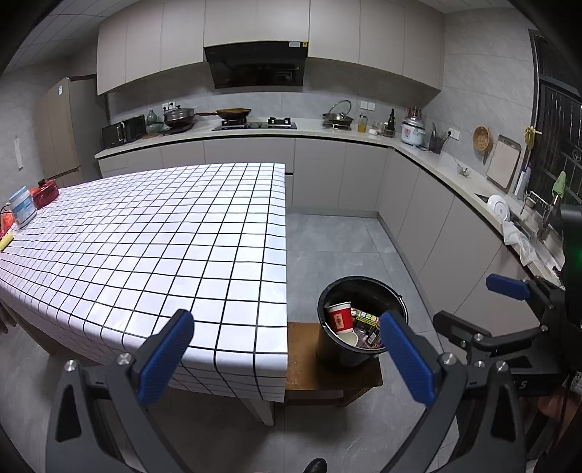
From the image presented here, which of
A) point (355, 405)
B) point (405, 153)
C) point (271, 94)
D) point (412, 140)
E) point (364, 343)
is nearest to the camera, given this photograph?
point (364, 343)

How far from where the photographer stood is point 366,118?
68.14 inches

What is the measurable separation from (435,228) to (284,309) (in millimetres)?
1328

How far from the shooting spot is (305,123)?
191.2cm

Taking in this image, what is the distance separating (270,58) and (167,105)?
1220 mm

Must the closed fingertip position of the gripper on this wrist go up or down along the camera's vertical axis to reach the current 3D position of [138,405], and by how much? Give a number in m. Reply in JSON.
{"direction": "down", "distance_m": 0.018}

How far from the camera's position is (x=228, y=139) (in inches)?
64.59

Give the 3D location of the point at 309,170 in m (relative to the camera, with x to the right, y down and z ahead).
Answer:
(0.220, -0.662, 1.829)

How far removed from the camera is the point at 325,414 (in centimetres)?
81.7

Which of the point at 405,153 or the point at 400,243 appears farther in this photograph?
the point at 400,243

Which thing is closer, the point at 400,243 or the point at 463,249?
the point at 463,249

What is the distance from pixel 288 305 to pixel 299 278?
240 mm

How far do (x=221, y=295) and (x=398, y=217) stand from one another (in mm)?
1748

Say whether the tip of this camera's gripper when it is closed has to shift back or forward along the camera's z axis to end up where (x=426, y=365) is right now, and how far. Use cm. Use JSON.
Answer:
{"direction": "back", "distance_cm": 6.4}

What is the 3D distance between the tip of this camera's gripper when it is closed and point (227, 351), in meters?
0.148

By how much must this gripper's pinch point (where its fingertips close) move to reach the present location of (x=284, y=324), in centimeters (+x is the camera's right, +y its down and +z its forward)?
(0.2, 6.1, 13.8)

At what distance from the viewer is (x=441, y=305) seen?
1.081m

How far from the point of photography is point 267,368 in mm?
225

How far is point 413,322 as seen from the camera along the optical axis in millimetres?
1199

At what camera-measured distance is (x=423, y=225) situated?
1.309 metres

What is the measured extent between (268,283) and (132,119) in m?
2.431

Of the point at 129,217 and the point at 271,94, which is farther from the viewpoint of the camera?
the point at 271,94

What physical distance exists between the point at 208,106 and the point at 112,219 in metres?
2.037

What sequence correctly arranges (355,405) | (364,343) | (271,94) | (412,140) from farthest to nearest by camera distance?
(271,94) → (412,140) → (355,405) → (364,343)

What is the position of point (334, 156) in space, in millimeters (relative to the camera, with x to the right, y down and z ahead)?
(429, -770, 1737)

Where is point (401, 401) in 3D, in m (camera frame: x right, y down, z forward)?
(0.604, 0.790, 0.824)

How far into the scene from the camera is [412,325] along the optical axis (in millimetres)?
1187
